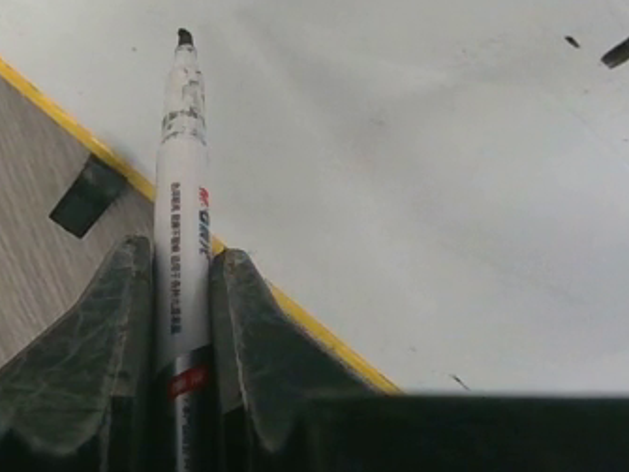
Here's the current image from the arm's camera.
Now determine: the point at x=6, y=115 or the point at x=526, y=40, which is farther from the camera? The point at x=6, y=115
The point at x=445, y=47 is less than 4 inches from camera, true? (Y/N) N
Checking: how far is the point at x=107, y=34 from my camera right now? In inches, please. About 8 inches
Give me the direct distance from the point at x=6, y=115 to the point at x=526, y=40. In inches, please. About 7 inches
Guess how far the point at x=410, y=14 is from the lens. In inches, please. About 7 inches
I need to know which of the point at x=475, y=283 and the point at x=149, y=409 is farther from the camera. The point at x=475, y=283
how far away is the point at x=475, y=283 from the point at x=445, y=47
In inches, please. About 3 inches
